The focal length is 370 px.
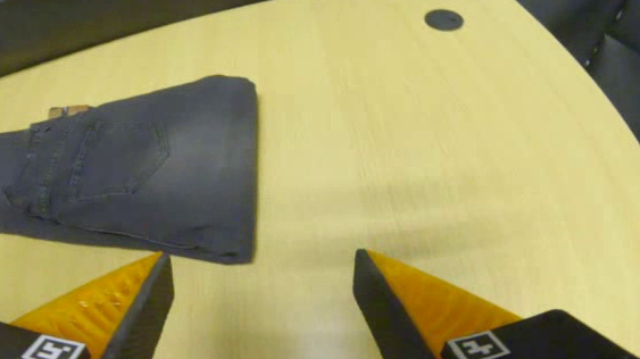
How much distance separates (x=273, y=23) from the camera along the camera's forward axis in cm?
46.3

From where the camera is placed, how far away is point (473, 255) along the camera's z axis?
27.4 centimetres

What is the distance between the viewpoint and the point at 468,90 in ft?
1.180

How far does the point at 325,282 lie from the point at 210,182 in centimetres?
13.5

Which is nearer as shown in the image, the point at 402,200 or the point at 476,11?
the point at 402,200

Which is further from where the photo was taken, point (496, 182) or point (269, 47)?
point (269, 47)

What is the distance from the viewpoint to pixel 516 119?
0.332m

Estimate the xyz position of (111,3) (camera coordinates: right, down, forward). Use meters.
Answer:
(-0.317, -0.298, 0.432)

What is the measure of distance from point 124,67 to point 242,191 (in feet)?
1.108

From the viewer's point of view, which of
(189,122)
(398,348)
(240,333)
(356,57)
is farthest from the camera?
(356,57)

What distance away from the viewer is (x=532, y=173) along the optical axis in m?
0.300

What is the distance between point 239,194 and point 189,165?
5.6cm

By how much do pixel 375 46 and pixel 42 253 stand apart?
479 millimetres

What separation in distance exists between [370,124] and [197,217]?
190 mm

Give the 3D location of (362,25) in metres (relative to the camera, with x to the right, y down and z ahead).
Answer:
(0.061, -0.223, 0.436)

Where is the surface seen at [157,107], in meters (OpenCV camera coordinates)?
(-0.169, -0.082, 0.346)

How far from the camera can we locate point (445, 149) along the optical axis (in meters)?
0.328

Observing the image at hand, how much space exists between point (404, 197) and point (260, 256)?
0.132m

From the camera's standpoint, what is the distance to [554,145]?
0.309 meters

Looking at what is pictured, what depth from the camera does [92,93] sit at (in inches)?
17.49

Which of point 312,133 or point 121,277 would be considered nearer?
point 121,277

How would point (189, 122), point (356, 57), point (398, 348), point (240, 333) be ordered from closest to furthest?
point (398, 348), point (240, 333), point (189, 122), point (356, 57)

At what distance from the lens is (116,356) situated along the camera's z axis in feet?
0.266
